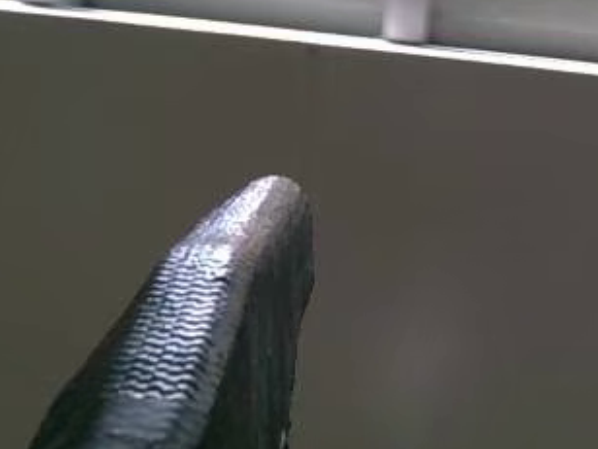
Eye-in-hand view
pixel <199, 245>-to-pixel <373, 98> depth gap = 22.1 cm
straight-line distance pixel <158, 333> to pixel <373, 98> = 24.2 cm
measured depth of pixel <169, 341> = 6.8 cm
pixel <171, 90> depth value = 31.5 cm
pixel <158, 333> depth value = 6.8 cm
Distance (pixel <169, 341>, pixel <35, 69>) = 28.2 cm
